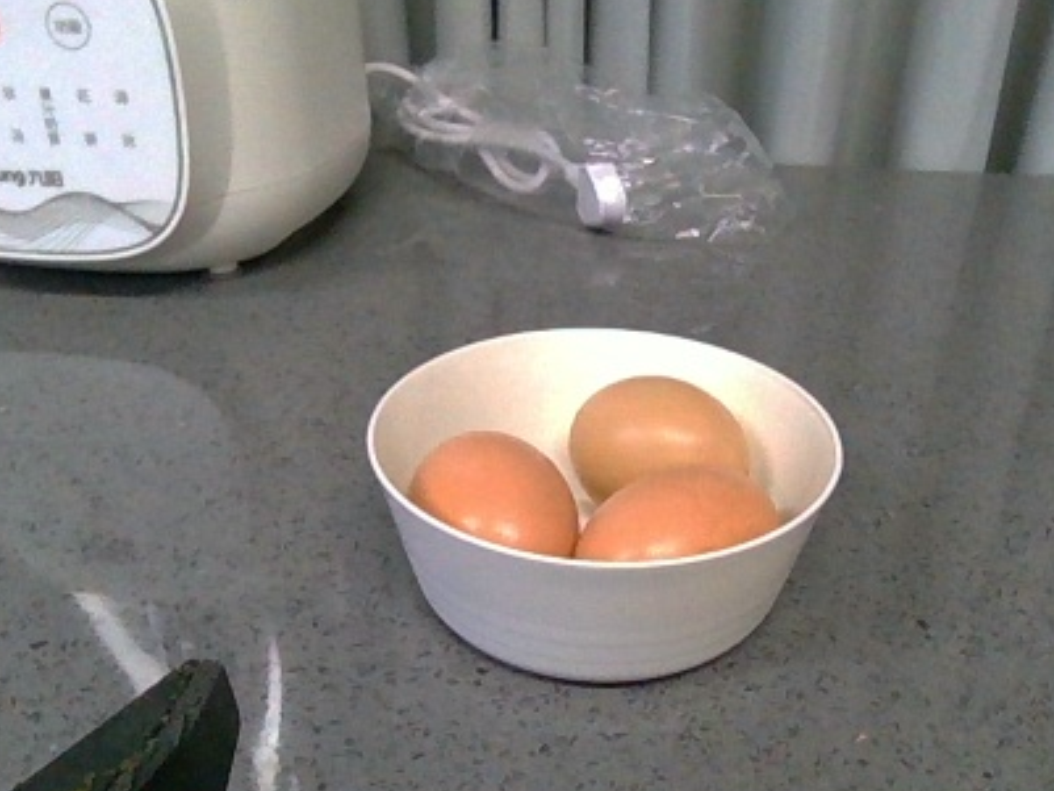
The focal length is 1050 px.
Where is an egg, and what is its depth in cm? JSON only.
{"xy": [487, 484], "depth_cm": 25.6}
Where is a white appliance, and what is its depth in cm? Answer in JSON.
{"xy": [85, 27], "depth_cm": 38.9}
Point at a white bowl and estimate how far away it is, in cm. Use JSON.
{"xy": [569, 618], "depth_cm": 23.3}
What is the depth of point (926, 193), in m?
0.643
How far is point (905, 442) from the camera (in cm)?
36.4
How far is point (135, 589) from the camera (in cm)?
28.5
